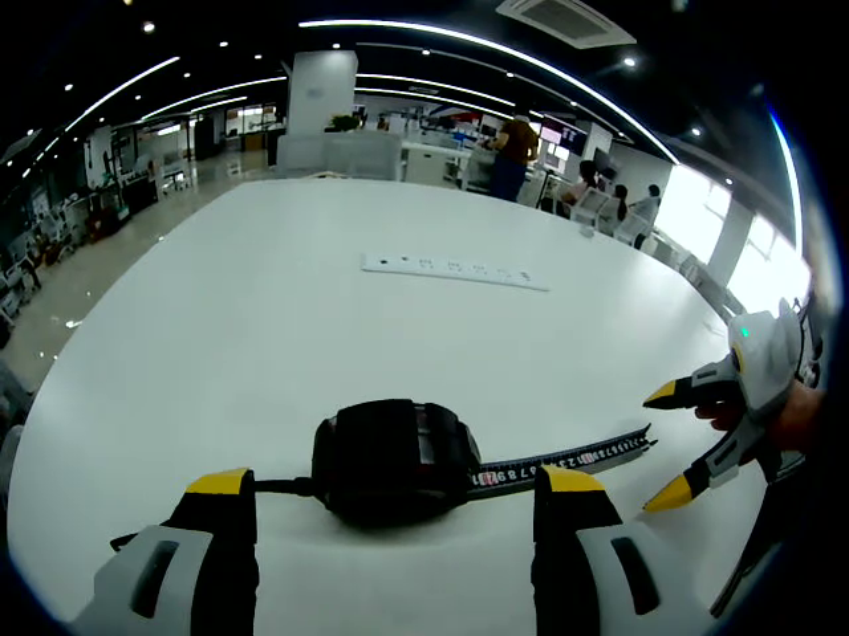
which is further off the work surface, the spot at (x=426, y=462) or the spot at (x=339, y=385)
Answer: spot at (x=426, y=462)
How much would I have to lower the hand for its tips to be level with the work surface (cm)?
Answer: 7.5
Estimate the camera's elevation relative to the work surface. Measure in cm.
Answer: 19.4
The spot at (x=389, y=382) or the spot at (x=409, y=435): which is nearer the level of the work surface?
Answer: spot at (x=389, y=382)
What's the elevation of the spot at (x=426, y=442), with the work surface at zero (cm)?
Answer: 8.4
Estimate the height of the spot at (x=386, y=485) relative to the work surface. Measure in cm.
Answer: 7.6
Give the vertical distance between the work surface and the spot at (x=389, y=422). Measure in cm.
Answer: 8.5
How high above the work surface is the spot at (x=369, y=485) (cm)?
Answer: 7.4
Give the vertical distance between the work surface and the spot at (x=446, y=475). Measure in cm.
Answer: 7.5
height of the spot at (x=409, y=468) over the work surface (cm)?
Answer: 8.3
